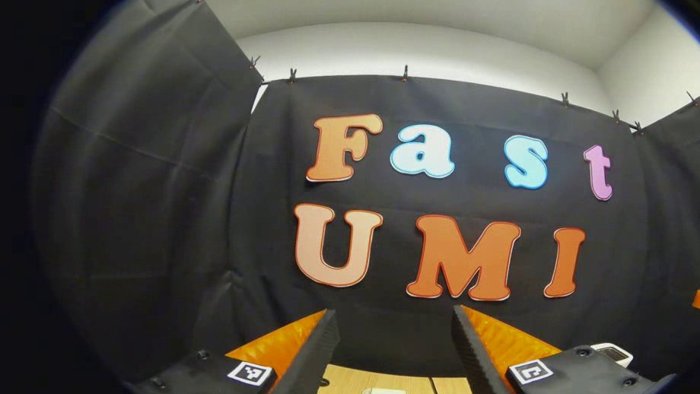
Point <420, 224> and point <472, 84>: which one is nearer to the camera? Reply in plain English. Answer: Measured from the camera, the closer of point <420, 224> and point <472, 84> is point <420, 224>.
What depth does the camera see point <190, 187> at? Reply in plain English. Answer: From where the picture was taken, point <190, 187> is about 68 cm away.
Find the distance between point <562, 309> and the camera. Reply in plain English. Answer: Point <562, 309> is at a depth of 51 cm.
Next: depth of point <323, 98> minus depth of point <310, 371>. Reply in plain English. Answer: Point <323, 98> is more remote from the camera than point <310, 371> by 103 cm.
